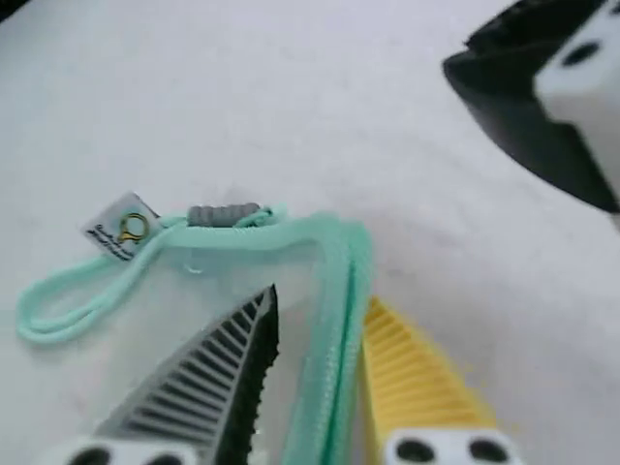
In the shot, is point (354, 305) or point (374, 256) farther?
point (374, 256)

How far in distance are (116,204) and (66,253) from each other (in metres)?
0.054

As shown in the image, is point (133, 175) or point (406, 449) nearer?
point (406, 449)

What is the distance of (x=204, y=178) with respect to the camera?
0.242 m

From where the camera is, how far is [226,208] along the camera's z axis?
0.686 feet

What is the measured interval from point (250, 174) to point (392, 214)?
8.0cm

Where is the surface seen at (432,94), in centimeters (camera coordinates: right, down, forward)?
(6.6, -7.5, 23.8)

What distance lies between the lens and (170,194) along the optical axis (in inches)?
9.53

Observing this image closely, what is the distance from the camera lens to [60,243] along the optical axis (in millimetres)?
245

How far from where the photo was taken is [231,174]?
239 millimetres

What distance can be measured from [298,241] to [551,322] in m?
0.109

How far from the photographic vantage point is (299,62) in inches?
10.49

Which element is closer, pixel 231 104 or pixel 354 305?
pixel 354 305

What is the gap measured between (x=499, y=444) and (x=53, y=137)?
30.3 centimetres

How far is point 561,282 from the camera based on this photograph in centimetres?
18.5

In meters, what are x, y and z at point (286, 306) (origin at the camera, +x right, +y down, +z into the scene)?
(-0.011, 0.032, 0.189)

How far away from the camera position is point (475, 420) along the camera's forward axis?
85 millimetres
